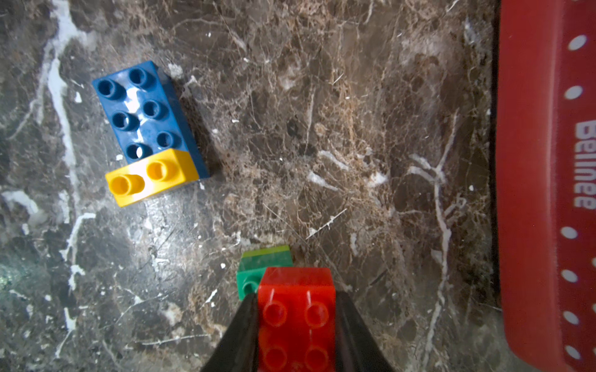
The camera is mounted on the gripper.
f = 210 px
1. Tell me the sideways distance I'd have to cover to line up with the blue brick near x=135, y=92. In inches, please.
3.4 inches to the left
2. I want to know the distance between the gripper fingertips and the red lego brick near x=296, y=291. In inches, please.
0.6 inches
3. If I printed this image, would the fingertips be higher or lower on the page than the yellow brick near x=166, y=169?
lower
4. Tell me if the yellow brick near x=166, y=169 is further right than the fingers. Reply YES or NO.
NO
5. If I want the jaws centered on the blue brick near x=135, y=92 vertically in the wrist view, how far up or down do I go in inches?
3.1 inches up
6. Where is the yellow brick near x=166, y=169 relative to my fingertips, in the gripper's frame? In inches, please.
2.3 inches to the left, 2.1 inches up, 0.9 inches forward
